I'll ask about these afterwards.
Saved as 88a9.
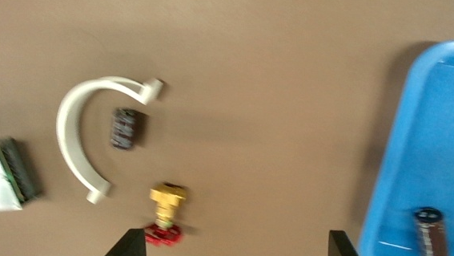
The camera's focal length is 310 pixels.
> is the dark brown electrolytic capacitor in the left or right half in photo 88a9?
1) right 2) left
1
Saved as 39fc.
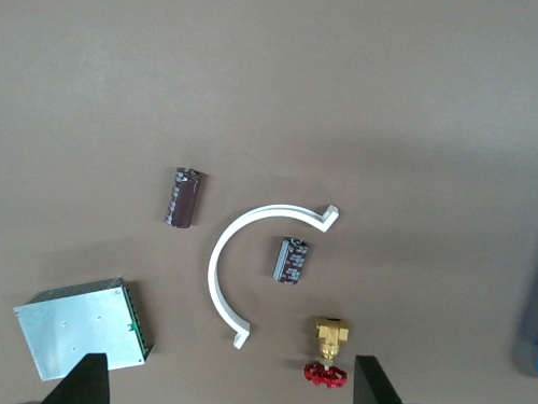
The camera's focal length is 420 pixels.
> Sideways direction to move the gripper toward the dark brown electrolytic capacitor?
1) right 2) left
2
